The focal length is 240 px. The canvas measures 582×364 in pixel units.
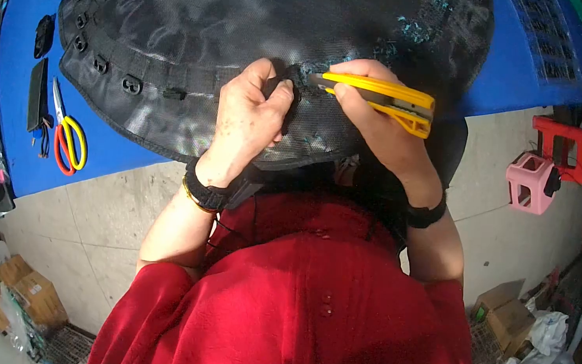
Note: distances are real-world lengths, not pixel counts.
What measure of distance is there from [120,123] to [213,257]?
262mm

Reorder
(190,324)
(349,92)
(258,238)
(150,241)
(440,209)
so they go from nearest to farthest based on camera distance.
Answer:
(190,324) → (349,92) → (440,209) → (150,241) → (258,238)

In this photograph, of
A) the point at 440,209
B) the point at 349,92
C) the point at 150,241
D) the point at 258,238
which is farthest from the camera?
the point at 258,238

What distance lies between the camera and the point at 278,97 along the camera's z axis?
25.0 cm

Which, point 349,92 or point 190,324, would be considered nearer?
point 190,324

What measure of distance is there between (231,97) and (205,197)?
0.383 feet

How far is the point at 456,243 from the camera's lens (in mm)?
272

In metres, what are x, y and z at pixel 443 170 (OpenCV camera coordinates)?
(0.315, -0.019, 0.424)

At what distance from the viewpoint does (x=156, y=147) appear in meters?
0.314

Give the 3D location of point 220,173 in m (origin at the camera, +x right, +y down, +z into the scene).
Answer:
(-0.075, -0.008, 0.252)

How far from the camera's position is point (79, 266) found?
49.47 inches

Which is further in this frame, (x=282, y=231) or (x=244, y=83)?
(x=282, y=231)

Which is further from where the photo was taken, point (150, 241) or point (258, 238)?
point (258, 238)

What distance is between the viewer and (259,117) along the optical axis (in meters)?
0.235

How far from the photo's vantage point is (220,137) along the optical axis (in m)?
0.238

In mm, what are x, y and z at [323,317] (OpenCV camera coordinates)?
(31, 118, 185)

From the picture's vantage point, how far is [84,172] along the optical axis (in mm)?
328

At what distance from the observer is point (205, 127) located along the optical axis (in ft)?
0.998

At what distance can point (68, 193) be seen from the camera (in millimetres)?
1137

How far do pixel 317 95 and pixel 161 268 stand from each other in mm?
307

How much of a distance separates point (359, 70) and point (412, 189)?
0.474 feet

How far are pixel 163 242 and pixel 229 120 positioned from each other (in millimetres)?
190

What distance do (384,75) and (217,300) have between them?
0.264 meters
